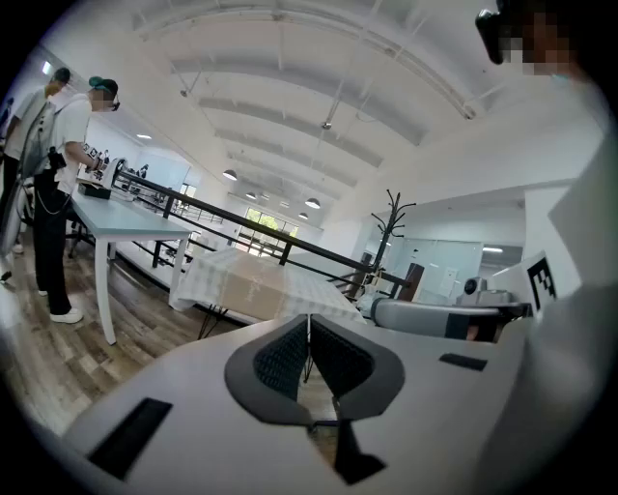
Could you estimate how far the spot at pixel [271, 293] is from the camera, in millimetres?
Its depth is about 708 millimetres.

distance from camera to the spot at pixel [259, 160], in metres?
Roughly 4.662 metres.

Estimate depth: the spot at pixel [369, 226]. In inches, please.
It's roughly 152.5 inches from the lens.

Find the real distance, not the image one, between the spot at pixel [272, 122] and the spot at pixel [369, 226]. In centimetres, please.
approx 367.8 centimetres

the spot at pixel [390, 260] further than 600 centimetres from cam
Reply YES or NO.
NO

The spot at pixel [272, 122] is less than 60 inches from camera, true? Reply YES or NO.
NO

